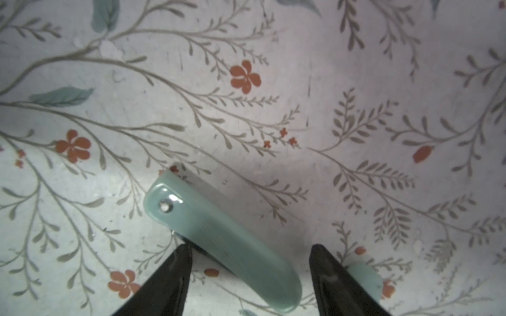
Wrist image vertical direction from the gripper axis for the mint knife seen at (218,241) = up
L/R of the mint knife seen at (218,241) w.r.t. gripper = left
